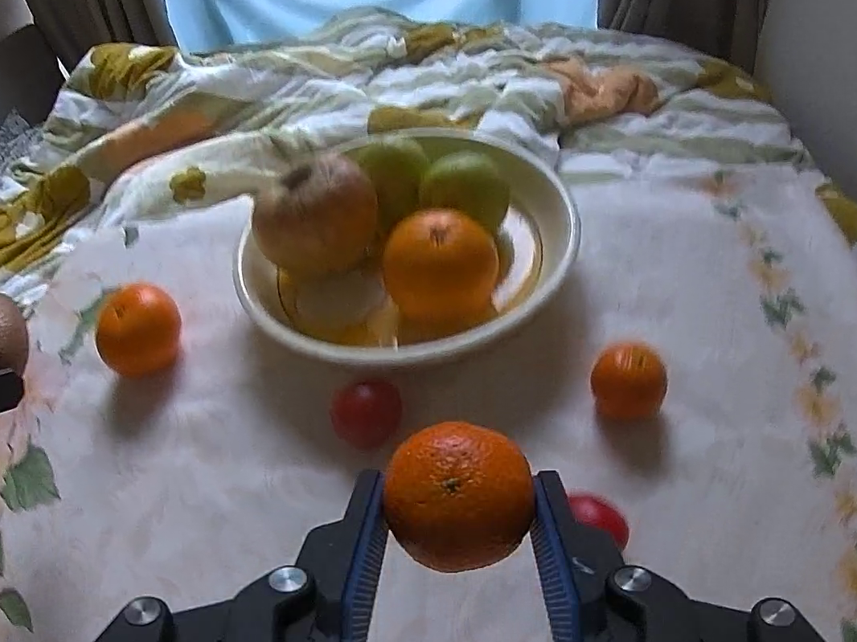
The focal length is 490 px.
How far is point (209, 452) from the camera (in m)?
0.23
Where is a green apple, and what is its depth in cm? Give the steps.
Pixel: (466, 182)
Edge pixels: (428, 171), (509, 202)
Apparent size = √((509 - 428)² + (202 - 171)²) = 87 px
Real size ≈ 5.0 cm
Depth = focal length × real size / apparent size = 490 × 5.0 / 87 = 28.2 cm
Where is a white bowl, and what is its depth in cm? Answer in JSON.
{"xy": [538, 194], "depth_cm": 29.6}
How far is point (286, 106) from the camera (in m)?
0.78
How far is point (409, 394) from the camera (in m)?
0.25
